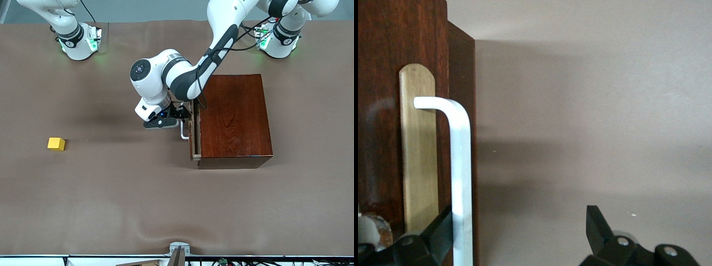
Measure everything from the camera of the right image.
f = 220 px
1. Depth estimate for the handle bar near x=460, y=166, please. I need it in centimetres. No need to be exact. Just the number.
13
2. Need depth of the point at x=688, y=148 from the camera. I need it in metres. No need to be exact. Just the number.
0.23
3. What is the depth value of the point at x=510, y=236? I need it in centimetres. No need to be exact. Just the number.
29
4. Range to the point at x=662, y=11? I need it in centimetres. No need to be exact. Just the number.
23
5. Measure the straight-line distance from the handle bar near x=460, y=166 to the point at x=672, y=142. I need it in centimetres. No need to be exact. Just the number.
23
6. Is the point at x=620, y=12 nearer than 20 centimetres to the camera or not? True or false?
False
